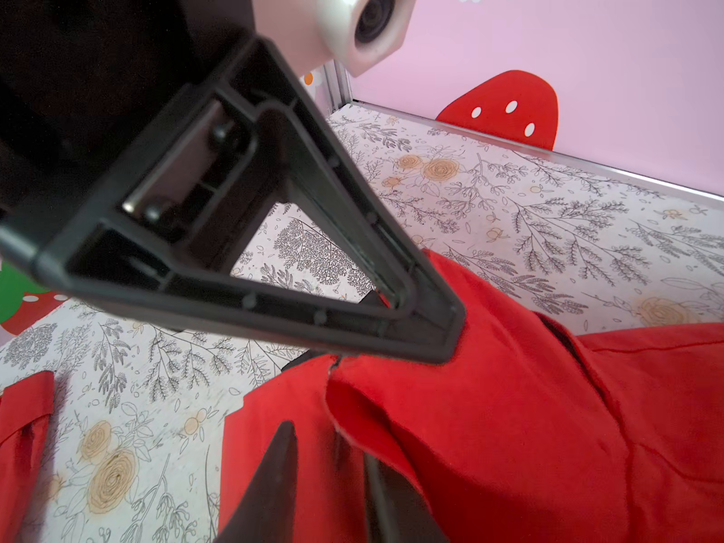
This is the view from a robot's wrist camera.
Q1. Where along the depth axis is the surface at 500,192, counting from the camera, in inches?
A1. roughly 13.5 in

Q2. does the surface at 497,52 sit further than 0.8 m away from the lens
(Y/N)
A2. N

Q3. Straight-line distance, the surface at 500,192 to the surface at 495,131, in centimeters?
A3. roughly 12.1 cm

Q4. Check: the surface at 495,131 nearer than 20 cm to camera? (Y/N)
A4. N

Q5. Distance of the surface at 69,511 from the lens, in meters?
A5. roughly 0.205 m

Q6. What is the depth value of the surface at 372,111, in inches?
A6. roughly 20.2 in

